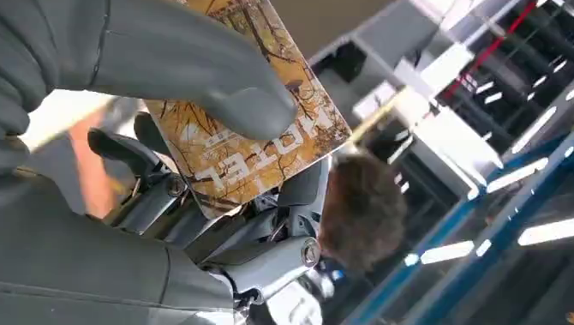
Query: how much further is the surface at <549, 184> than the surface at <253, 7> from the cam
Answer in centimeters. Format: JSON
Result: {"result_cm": 306.4}
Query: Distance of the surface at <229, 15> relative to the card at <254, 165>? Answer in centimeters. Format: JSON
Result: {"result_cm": 4.9}
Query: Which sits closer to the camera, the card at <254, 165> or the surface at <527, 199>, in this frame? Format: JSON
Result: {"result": "card at <254, 165>"}
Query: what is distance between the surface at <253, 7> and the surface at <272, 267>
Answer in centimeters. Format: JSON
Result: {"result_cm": 8.4}
